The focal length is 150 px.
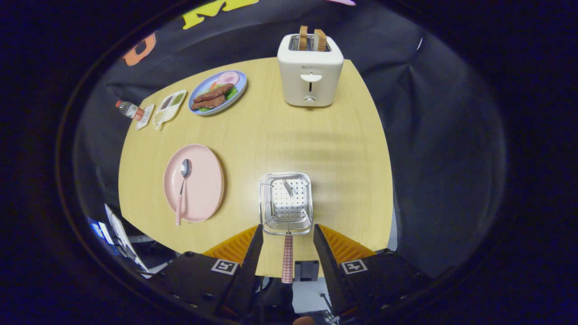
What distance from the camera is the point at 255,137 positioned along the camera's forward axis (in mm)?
330

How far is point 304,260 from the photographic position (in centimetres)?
25.6

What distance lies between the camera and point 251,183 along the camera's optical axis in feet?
1.002

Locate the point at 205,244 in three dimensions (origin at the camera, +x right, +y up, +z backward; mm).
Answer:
(-229, -236, -274)

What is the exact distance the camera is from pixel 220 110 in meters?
0.337

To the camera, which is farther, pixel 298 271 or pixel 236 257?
pixel 298 271

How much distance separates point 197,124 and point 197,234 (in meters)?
0.360

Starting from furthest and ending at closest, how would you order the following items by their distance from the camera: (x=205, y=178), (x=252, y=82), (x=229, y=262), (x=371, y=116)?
1. (x=252, y=82)
2. (x=371, y=116)
3. (x=205, y=178)
4. (x=229, y=262)

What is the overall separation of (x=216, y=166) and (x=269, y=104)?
227mm

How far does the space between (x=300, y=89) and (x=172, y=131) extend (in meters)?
0.429

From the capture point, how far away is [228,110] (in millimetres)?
354

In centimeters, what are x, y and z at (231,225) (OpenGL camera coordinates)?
(-14.1, -15.7, -28.5)

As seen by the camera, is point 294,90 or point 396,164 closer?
point 294,90

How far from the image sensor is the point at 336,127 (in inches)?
12.96

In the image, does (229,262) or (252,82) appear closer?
(229,262)

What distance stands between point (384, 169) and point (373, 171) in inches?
1.29

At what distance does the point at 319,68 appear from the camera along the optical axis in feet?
0.638

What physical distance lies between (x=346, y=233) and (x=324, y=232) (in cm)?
19.1

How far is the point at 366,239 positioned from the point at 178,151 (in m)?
0.526

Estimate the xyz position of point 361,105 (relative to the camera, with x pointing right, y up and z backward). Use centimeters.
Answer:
(19.0, 19.4, -34.3)

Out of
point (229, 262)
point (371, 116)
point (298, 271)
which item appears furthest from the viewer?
point (371, 116)

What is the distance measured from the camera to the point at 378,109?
0.774 m

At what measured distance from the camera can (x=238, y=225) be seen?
0.934 ft
